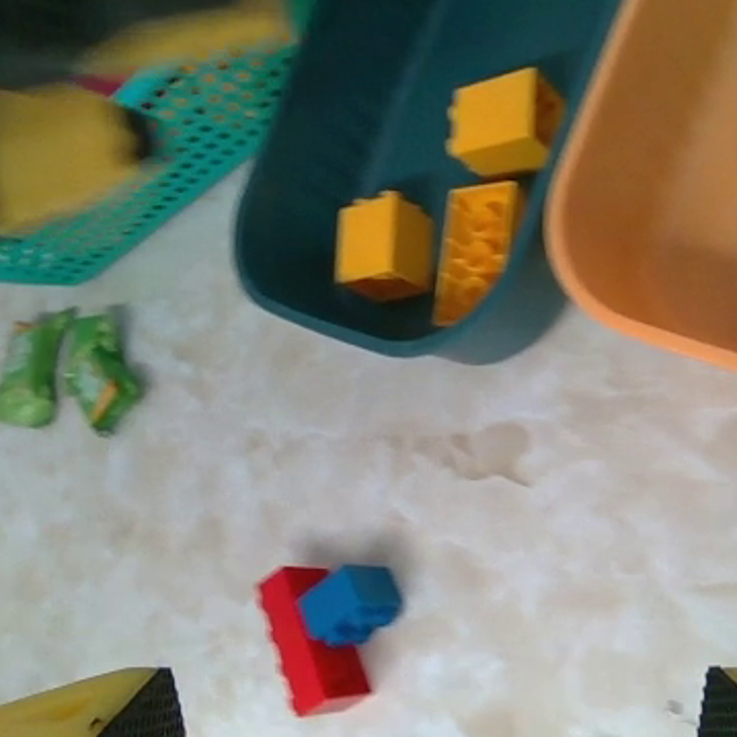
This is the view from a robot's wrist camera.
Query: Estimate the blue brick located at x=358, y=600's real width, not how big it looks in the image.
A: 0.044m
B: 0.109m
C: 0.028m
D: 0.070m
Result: A
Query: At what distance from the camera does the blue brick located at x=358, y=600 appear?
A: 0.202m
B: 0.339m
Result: B
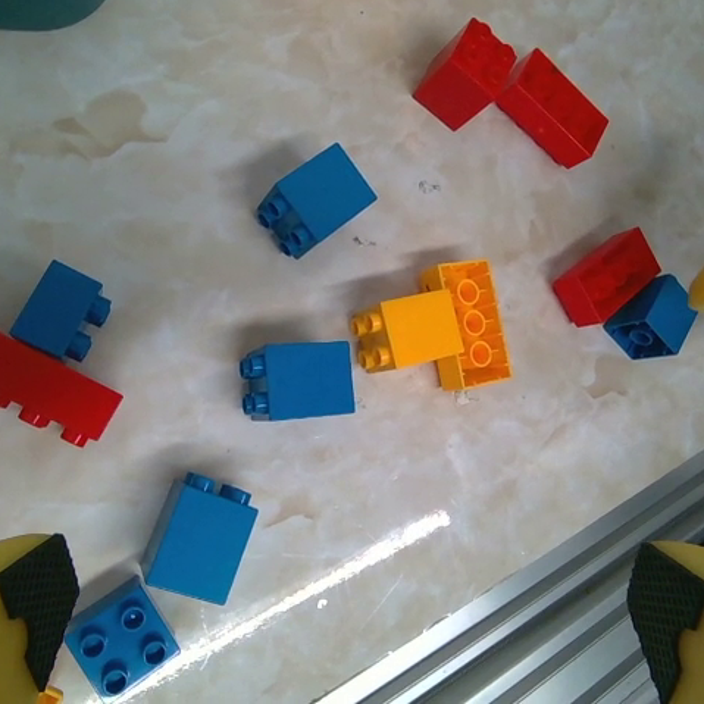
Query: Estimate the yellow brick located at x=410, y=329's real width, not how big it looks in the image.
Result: 0.030m
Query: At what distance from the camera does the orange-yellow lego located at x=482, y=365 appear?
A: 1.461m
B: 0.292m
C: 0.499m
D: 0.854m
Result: B
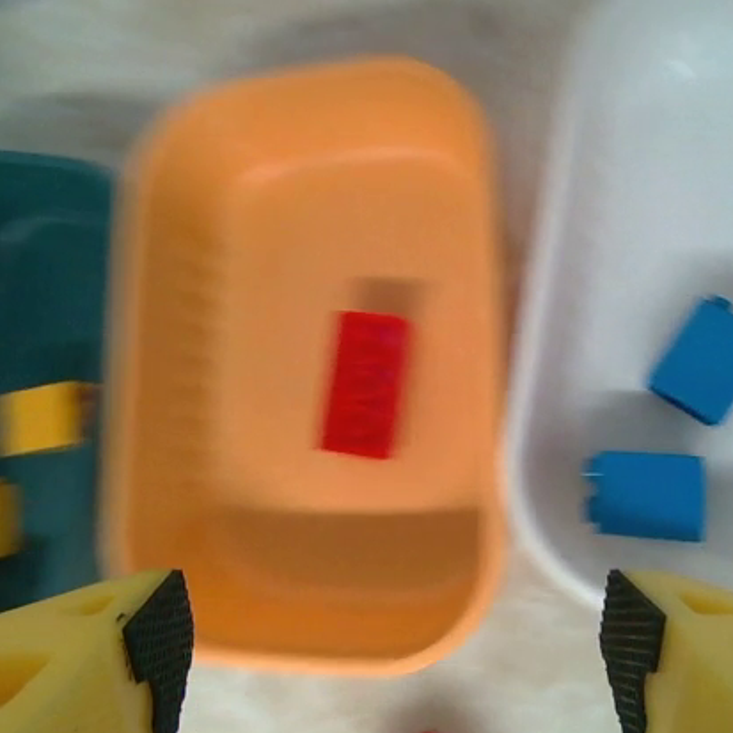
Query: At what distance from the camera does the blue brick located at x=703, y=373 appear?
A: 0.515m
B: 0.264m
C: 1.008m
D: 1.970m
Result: B
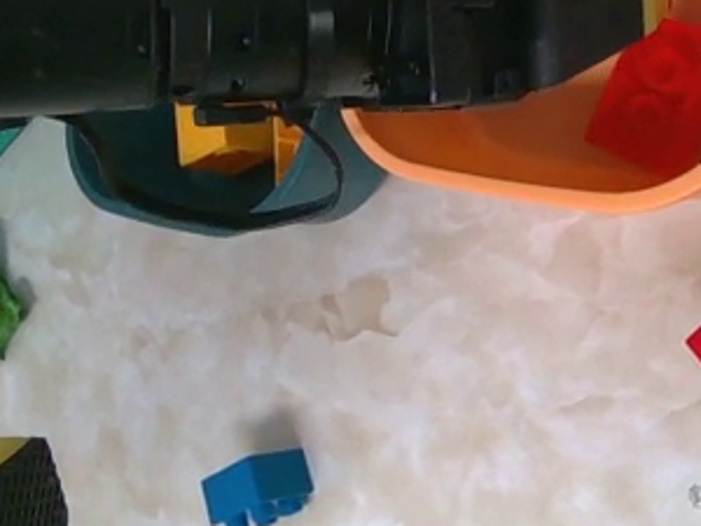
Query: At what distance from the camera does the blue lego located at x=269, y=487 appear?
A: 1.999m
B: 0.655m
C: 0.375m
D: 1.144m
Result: C
